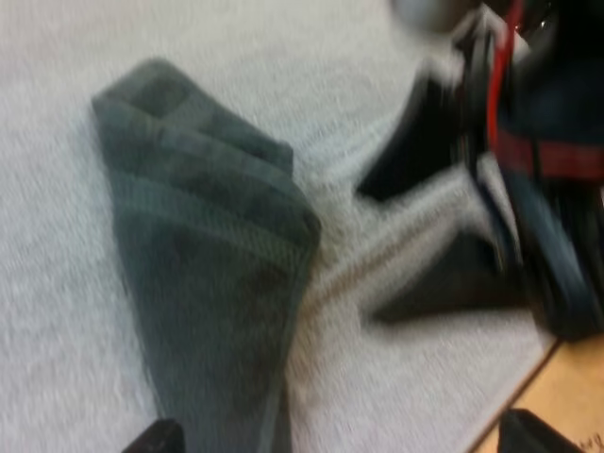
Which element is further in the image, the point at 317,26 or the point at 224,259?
the point at 317,26

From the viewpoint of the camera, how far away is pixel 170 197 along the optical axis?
0.353m

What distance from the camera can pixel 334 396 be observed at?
0.342m

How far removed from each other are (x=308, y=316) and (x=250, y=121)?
0.494 feet

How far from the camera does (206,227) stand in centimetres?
35.1

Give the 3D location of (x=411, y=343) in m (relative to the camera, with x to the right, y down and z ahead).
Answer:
(0.063, 0.069, 0.371)

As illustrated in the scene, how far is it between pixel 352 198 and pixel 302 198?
41 mm

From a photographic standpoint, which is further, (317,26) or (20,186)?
(317,26)

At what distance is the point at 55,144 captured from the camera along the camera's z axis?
356 mm

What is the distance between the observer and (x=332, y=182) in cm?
40.9

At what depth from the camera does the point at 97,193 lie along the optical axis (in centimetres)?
34.7

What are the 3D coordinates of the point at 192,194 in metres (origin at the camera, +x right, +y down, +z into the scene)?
(-0.075, -0.026, 0.358)

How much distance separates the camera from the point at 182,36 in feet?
1.410

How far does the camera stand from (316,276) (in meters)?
0.369

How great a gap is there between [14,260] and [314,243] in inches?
6.88

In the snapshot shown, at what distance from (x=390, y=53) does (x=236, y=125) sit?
0.173m

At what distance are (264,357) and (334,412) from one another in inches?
2.07

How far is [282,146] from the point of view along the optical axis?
406mm

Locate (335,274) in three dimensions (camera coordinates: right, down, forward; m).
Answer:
(0.014, 0.024, 0.375)

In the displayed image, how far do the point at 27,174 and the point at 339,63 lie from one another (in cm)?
25.0

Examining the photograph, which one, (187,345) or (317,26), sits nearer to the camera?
(187,345)
